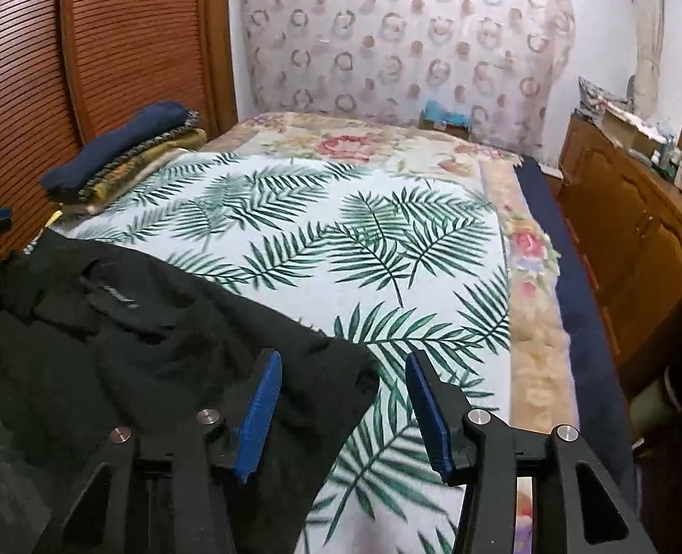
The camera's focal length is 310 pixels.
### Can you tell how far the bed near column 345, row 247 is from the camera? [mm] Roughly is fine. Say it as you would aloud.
three hundred thirteen millimetres

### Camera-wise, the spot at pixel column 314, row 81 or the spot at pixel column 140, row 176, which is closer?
the spot at pixel column 140, row 176

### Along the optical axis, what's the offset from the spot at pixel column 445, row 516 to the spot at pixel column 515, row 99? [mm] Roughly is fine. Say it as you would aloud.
one thousand four hundred three millimetres

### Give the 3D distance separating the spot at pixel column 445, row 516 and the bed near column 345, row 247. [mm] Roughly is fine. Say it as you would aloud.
two hundred fifty-three millimetres

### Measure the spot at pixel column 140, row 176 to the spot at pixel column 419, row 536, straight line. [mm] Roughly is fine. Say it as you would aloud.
five hundred fifty-two millimetres

